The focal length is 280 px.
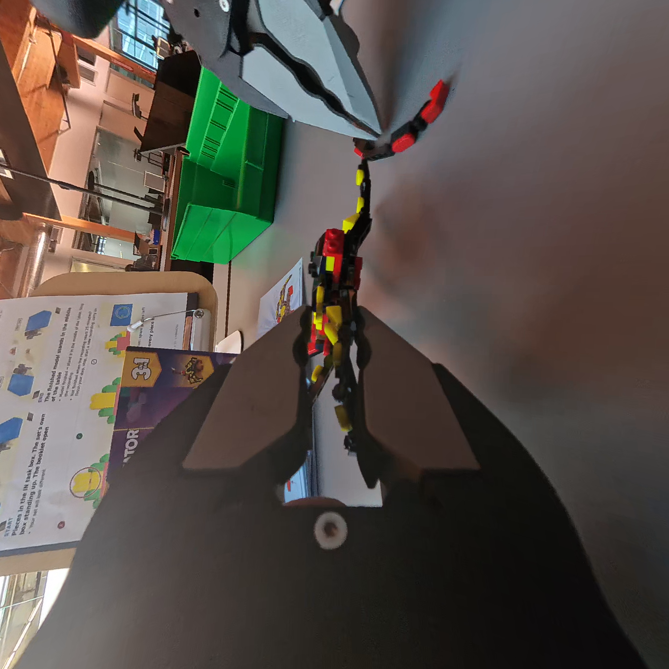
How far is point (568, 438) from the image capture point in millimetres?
98

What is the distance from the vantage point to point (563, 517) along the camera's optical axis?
0.055 meters

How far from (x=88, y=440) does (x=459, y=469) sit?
0.411 metres

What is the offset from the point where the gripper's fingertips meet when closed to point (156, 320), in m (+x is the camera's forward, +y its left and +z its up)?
(0.221, 0.236, 0.004)

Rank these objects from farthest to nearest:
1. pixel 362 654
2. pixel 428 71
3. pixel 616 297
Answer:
pixel 428 71 → pixel 616 297 → pixel 362 654

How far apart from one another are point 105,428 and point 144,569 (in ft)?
1.224

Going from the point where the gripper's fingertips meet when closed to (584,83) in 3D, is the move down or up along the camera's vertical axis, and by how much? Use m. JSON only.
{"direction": "up", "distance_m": 0.080}

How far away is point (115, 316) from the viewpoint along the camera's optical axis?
370mm

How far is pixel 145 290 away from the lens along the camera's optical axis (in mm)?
387

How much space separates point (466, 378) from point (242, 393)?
0.334 feet

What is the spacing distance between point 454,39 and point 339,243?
0.148 meters

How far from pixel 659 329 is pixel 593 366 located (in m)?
0.019

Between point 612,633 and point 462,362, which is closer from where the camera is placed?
point 612,633

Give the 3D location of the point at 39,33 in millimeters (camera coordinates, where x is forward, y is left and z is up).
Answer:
(4745, 4981, 5081)

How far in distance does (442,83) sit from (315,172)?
0.517 feet

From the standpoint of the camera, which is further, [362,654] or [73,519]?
[73,519]

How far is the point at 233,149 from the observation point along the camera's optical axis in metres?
0.509

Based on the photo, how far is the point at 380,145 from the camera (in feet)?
0.669

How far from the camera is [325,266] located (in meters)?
0.123

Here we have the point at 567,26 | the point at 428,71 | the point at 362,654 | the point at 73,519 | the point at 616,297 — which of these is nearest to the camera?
the point at 362,654

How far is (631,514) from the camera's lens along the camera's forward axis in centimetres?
8.4

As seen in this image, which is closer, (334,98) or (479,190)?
(479,190)

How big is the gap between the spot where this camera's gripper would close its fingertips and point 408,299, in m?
0.047

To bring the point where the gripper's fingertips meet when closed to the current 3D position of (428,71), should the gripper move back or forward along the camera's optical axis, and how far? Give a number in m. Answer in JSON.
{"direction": "forward", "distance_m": 0.021}

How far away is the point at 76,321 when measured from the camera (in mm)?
362

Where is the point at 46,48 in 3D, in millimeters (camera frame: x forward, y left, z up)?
(4842, 4974, 4938)

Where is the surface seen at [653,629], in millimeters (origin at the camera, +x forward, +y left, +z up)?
(79, -89, -82)
